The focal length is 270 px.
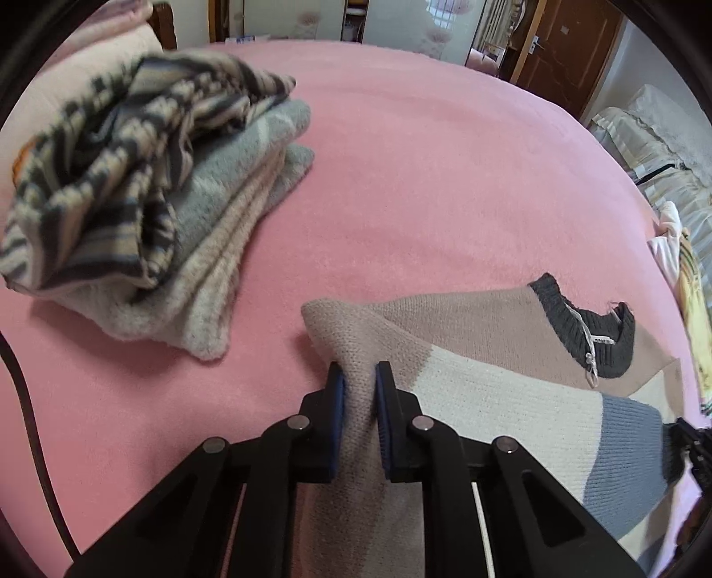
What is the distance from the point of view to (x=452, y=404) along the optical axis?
12.2 centimetres

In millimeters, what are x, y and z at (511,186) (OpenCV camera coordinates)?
(184, -134, 262)

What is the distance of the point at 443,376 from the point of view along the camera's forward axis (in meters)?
0.128

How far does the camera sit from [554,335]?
0.510ft

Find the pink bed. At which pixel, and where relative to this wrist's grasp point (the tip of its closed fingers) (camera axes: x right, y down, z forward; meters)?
(423, 178), offset (0.067, -0.155, 0.111)

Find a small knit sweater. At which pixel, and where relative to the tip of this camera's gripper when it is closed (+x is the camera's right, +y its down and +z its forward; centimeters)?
[490, 400], offset (7.0, 1.6, -0.8)

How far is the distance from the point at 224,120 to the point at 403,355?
6.20 inches

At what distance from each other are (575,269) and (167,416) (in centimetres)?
35.9

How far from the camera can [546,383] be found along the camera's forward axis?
131 mm

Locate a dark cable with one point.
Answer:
[27, 400]

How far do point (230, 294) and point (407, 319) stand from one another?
0.345 feet

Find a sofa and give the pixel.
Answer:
[659, 147]

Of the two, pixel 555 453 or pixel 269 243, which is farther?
pixel 269 243

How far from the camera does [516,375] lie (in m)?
0.133

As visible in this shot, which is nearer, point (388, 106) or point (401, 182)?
point (401, 182)

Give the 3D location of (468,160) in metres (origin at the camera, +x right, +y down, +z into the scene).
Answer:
(0.136, -0.170, 0.276)

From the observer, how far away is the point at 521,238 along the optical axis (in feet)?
0.714

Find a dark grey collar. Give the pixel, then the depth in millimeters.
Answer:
(574, 320), 161 millimeters

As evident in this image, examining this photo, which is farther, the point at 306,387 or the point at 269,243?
the point at 269,243

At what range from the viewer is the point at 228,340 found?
0.151 meters

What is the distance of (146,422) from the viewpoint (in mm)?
115

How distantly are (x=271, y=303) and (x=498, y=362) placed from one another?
0.463 feet
